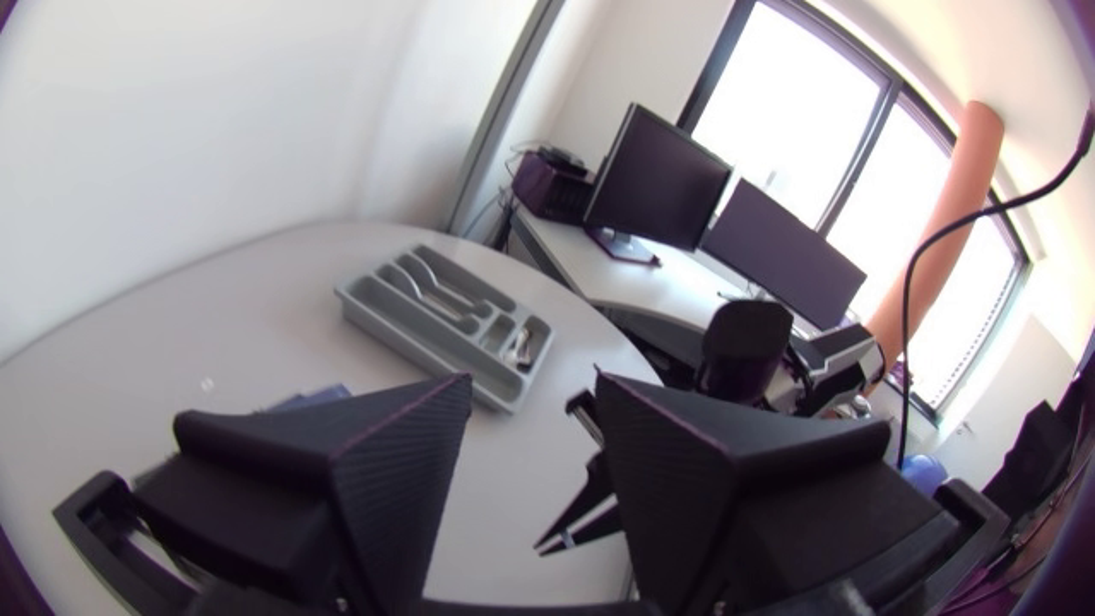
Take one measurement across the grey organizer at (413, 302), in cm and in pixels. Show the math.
Actual size ≈ 34.3 cm
Opposite edges: (371, 273), (534, 374)
Size in pixels = √((534 - 371)² + (374 - 273)²) = 192 px
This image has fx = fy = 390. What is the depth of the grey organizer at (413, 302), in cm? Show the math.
Depth = focal length × actual size / size in pixels = 390 × 34.3 / 192 = 69.7 cm
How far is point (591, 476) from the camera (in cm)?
23.5
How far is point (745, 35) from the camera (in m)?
1.753
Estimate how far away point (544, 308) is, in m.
0.929
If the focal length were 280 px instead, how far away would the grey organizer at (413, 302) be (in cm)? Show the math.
Depth = focal length × actual size / size in pixels = 280 × 34.3 / 192 = 50.0 cm
